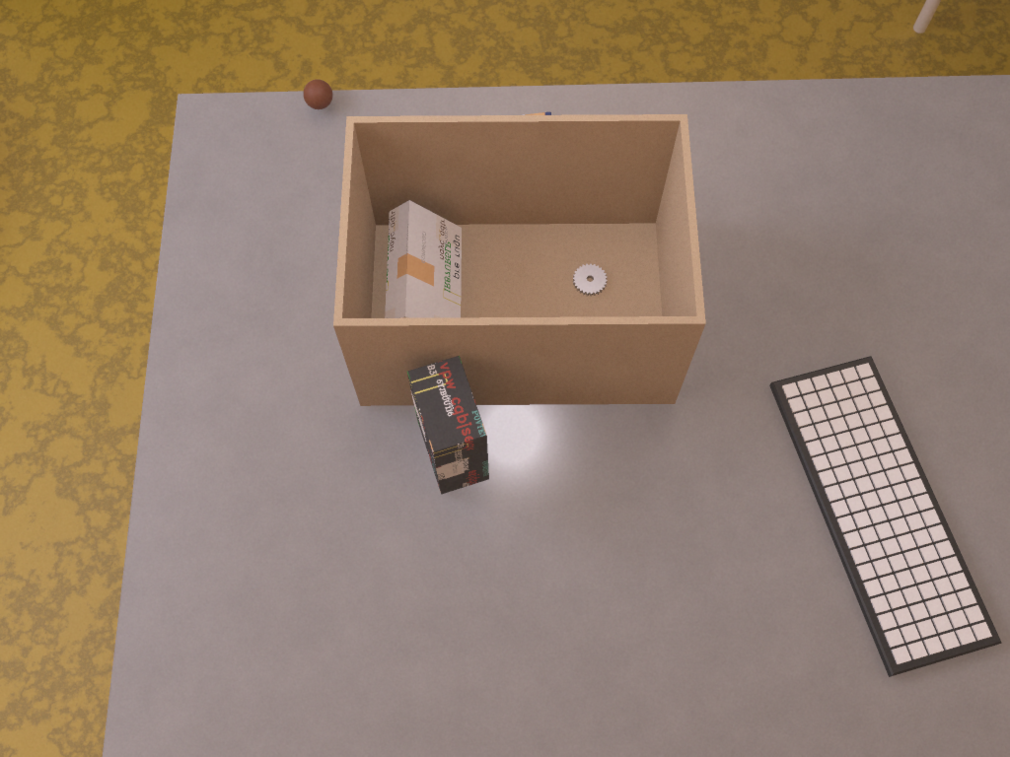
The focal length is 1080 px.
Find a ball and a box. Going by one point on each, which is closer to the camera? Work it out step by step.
Ball: pixel (318, 94), depth ~ 143.8 cm
Box: pixel (450, 424), depth ~ 113.0 cm
Depths: 113.0 < 143.8
Closer: box
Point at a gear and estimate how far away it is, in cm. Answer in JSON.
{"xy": [587, 285], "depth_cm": 135.2}
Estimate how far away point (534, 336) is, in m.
1.123
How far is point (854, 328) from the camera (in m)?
1.339
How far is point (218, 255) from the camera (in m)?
1.382
